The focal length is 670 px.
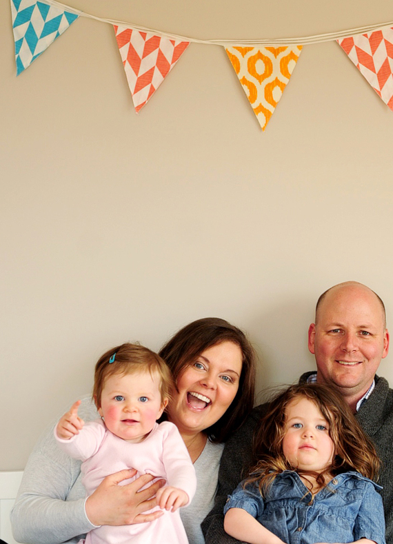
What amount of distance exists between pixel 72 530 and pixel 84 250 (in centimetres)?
95

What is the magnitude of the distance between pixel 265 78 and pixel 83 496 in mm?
1433

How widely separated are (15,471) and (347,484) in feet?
3.66

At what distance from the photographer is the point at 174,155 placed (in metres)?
2.27

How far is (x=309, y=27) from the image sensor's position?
2272 millimetres

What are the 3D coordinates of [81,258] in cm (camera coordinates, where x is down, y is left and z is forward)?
(-4, 38, 225)

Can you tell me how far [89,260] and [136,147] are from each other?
407 millimetres

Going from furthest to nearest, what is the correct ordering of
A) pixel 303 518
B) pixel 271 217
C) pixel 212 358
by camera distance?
pixel 271 217 > pixel 212 358 > pixel 303 518

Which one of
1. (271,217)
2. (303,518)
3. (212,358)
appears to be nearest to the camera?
(303,518)

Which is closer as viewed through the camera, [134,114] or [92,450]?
[92,450]

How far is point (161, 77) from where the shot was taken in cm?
228

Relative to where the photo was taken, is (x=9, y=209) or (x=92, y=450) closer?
(x=92, y=450)

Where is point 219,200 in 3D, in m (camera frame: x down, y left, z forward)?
(-0.23, -0.08, 2.23)

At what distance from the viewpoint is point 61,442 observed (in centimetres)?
161

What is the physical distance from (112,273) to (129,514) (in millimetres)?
888

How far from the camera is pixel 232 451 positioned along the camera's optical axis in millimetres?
1891

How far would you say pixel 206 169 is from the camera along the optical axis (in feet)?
7.37

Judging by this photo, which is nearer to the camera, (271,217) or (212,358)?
(212,358)

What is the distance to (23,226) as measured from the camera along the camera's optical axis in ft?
7.48

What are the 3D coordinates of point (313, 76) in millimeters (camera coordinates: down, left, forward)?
(-648, -390, 2253)

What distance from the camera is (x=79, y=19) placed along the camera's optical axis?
2343 mm

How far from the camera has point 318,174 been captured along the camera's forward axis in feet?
7.27

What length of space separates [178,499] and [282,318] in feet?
2.78
